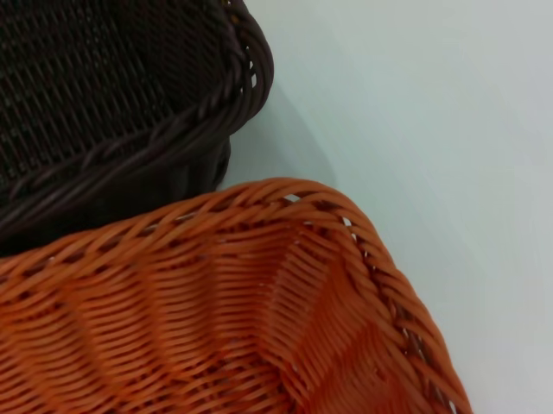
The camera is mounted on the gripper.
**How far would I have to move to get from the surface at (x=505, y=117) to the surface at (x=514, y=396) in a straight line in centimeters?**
18.2

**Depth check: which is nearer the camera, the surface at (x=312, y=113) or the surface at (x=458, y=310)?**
surface at (x=458, y=310)

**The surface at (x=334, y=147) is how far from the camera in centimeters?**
34.9

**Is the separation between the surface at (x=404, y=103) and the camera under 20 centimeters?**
No.

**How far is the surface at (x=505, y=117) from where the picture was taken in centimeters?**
36.2

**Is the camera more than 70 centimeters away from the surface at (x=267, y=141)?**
No.

